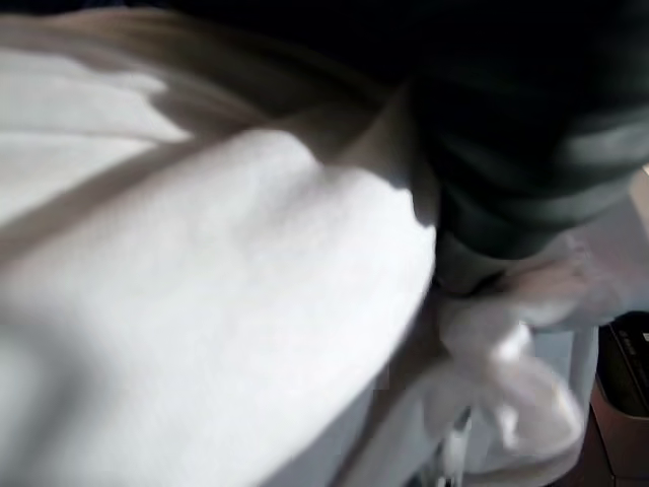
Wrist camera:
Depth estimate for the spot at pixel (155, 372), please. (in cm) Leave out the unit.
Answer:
7
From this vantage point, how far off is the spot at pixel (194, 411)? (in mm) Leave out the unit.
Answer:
67
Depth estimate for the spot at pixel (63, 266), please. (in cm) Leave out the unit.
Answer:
7
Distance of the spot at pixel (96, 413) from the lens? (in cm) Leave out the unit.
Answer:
7
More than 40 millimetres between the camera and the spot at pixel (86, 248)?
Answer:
yep
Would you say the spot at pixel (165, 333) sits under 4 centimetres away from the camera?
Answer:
nope
